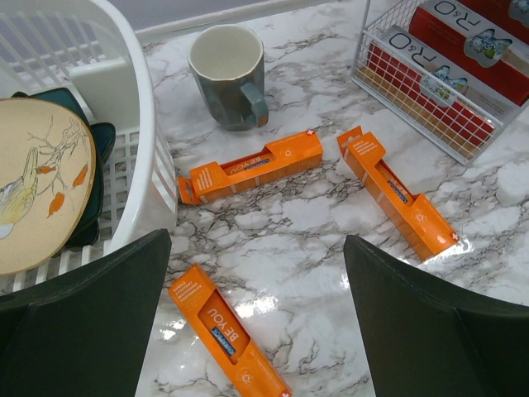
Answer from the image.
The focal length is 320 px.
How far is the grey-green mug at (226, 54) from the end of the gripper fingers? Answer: About 11.4 inches.
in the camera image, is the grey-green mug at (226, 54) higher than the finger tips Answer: Yes.
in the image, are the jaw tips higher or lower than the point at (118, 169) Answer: Lower.
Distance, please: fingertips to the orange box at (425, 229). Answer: About 10.2 inches.
